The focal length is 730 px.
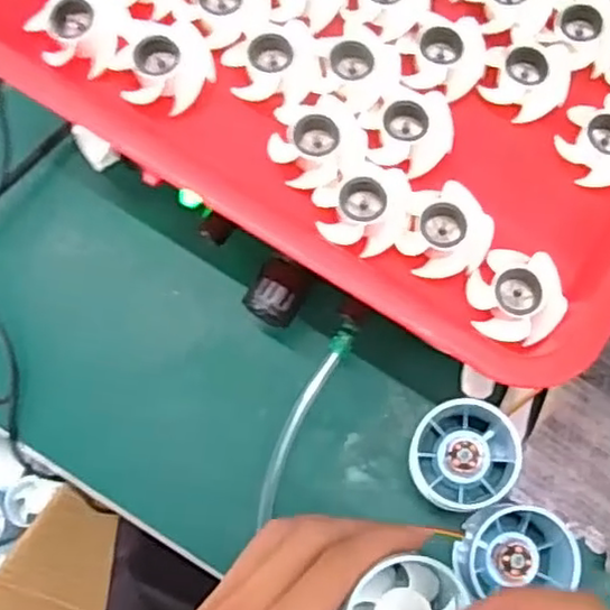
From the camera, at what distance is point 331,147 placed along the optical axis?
34.9 cm

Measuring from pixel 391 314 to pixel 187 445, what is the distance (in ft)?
0.490

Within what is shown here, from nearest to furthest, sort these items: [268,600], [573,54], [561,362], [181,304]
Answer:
[268,600]
[561,362]
[573,54]
[181,304]

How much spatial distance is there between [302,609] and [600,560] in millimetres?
177

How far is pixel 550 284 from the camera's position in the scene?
319 millimetres

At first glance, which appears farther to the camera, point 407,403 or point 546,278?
point 407,403

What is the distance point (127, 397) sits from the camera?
41.4 centimetres

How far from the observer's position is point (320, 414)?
39.1cm

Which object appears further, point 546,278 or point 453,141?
point 453,141

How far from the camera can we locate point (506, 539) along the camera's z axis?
1.130 ft

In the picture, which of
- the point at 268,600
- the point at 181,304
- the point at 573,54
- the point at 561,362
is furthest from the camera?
the point at 181,304

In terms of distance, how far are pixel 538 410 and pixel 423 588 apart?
127 millimetres

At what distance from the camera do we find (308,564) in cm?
28.0

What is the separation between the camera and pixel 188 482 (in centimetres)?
40.4

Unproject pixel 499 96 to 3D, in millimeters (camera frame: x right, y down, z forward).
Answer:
(97, -103, 356)

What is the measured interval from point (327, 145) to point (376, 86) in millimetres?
40

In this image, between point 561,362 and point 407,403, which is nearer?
point 561,362

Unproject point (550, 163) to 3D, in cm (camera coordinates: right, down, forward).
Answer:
(12.3, -7.1, 35.3)

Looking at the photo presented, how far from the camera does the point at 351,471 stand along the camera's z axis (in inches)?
15.05

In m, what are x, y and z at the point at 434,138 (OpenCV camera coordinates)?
(0.064, -0.080, 0.352)

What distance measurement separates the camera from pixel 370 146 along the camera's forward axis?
35.5 centimetres

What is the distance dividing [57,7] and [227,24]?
7.8 cm

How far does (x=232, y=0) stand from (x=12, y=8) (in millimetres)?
99
